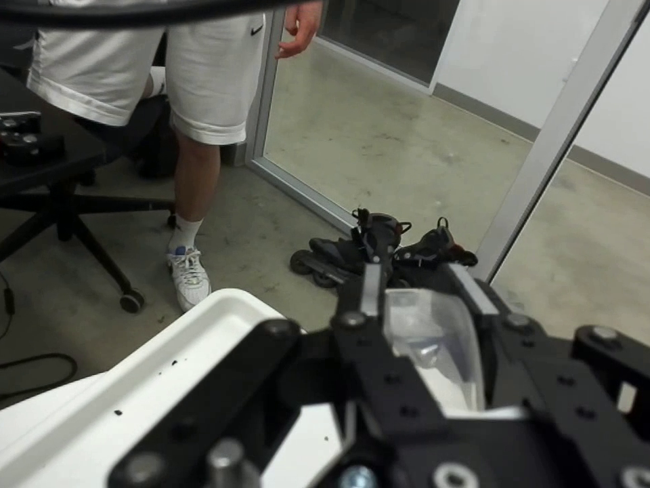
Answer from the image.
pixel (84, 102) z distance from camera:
0.95 metres
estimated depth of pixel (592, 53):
0.89 metres
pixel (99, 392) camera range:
0.40 metres
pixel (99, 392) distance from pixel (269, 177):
1.74 metres
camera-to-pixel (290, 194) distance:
2.07 metres
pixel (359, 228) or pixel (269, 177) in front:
pixel (359, 228)
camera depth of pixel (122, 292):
1.51 metres
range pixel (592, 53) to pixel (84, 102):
0.94 metres
